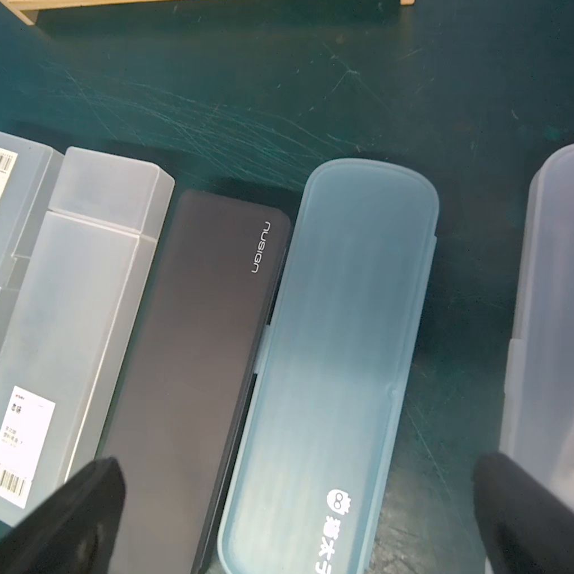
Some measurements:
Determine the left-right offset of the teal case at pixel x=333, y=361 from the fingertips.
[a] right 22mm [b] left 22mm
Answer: a
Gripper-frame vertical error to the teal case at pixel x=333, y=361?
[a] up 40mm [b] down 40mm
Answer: b
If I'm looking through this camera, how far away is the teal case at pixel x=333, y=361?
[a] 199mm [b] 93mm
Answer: a
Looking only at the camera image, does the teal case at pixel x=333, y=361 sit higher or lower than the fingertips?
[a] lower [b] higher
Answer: b
